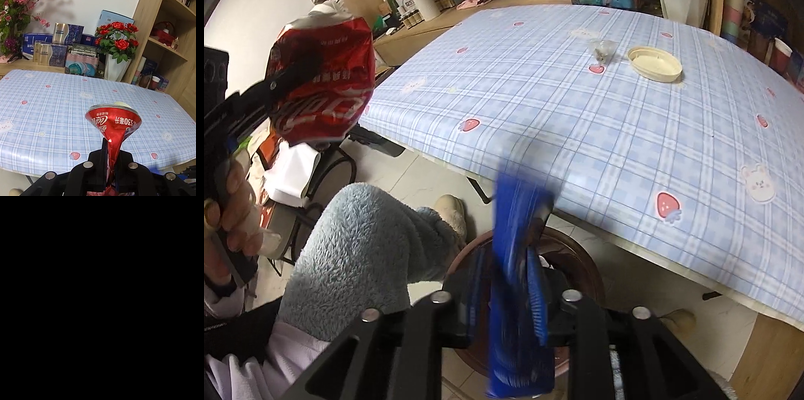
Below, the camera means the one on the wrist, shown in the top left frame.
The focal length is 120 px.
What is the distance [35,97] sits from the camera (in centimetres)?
46.2

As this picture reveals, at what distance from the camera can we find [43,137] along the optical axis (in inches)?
12.40

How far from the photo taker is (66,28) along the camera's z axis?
2.499ft

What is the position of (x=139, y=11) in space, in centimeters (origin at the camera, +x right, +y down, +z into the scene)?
(30.9, -71.2, 77.3)

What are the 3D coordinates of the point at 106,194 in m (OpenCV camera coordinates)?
(0.005, 0.074, 0.074)

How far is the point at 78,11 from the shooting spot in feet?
2.753

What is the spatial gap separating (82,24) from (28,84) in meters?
0.691

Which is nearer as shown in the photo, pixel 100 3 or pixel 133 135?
pixel 133 135

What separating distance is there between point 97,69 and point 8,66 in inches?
28.53

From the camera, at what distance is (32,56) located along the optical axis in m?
0.895

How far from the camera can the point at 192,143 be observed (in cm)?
43.5

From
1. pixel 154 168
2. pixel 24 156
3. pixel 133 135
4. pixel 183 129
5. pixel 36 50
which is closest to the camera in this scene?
pixel 24 156

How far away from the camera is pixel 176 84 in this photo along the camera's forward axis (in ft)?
2.877

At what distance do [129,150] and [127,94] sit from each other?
0.391m

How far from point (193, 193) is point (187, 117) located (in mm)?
829

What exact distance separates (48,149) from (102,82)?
21.17 inches

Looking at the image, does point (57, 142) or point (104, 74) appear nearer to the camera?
point (57, 142)

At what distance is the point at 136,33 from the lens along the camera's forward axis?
2.611 ft

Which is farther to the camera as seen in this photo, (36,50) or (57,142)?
(36,50)

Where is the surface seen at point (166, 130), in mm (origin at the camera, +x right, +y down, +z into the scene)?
(303, 144, 477)

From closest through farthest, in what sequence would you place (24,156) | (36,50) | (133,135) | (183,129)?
(24,156)
(133,135)
(183,129)
(36,50)

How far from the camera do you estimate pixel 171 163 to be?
13.23 inches

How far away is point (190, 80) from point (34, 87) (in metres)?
1.132
